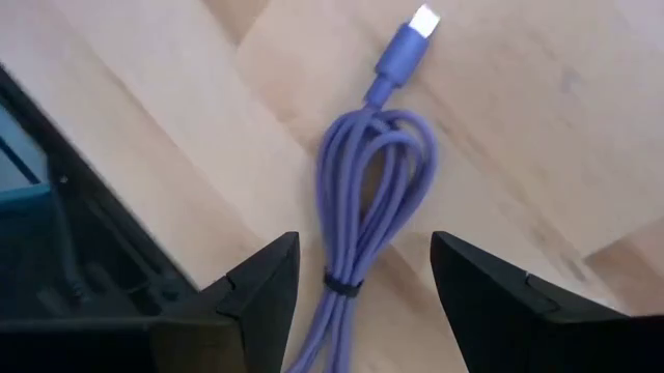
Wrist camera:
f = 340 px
I'd like the distance from the camera to point column 514, row 304. -> Looks like 0.064 m.
Quick check: how far is point column 514, row 304 from point column 15, row 59? -> That's roughly 0.233 m.
Estimate, in the real 3D scene, the distance from point column 540, row 227 to point column 10, row 170. -> Roughly 0.238 m.
Estimate depth: point column 540, row 227. -> Point column 540, row 227 sits about 0.099 m away.
Tell me the distance from the camera to point column 15, row 59. -> Estimated at 0.164 m.
Going by depth from the camera, is point column 238, row 252 the nearer one relative to point column 10, row 170? -> Yes.
Would you say point column 223, row 180 sits under 0.22 m away from the camera? -> Yes.
